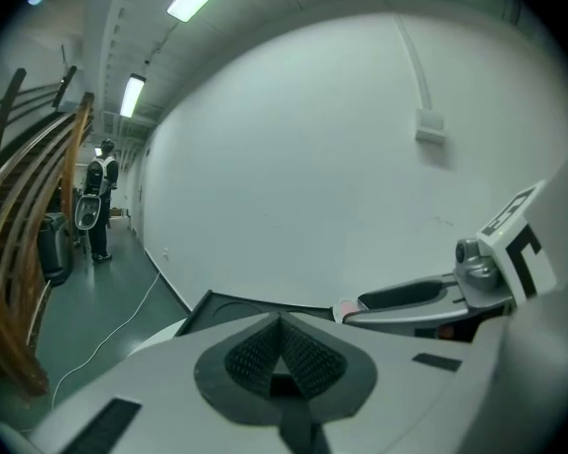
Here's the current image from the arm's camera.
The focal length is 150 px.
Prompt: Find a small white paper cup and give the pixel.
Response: Not visible

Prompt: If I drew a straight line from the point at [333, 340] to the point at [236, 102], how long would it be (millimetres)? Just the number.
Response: 1108

